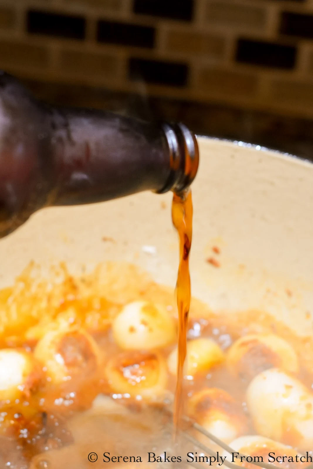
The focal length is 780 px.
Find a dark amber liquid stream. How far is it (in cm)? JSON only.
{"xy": [183, 289], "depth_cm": 35.0}
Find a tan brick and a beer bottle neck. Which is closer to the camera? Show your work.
Tan brick: pixel (194, 43), depth ≈ 51.6 cm
Beer bottle neck: pixel (117, 156), depth ≈ 27.5 cm
Depths: 27.5 < 51.6
Closer to the camera: beer bottle neck
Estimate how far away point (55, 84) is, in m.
0.538
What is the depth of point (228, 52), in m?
0.518
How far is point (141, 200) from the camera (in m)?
0.401
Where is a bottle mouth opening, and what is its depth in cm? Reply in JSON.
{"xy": [181, 157], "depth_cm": 28.3}
